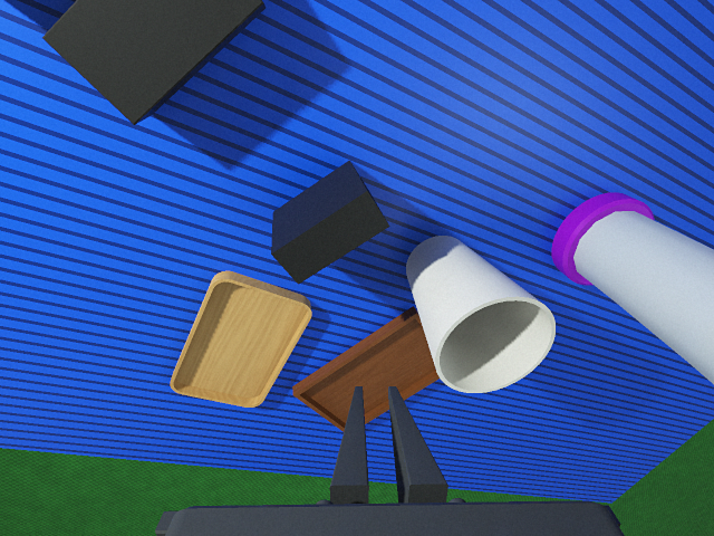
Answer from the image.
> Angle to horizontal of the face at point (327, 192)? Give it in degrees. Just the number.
90
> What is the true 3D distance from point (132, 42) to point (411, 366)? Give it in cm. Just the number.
36
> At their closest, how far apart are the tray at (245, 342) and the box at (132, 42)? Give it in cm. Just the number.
13
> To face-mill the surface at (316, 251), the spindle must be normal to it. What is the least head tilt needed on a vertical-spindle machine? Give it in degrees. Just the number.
0
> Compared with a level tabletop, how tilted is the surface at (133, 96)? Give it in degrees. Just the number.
0
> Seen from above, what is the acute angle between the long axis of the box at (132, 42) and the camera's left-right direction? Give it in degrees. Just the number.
36
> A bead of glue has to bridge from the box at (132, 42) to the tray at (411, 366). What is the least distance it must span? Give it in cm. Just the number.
26
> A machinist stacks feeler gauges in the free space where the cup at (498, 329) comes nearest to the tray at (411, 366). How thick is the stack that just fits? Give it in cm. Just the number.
2
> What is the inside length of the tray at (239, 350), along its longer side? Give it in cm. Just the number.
13
